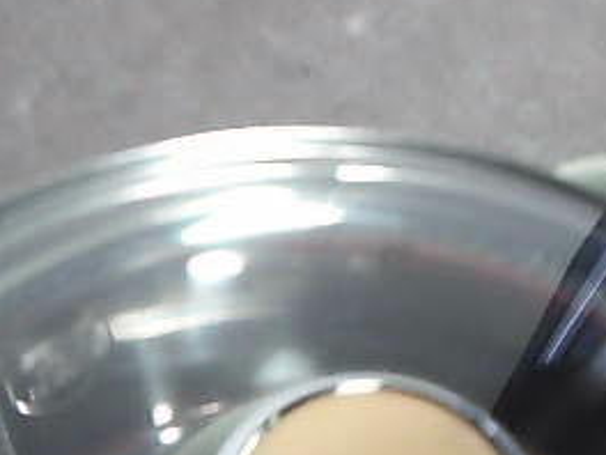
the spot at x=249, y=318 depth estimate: 235 mm
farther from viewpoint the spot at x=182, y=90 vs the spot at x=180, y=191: The spot at x=182, y=90
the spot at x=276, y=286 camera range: 238 mm
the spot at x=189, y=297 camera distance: 229 mm
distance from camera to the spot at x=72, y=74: 451 mm
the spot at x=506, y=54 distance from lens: 472 mm
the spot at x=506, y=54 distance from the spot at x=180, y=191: 276 mm
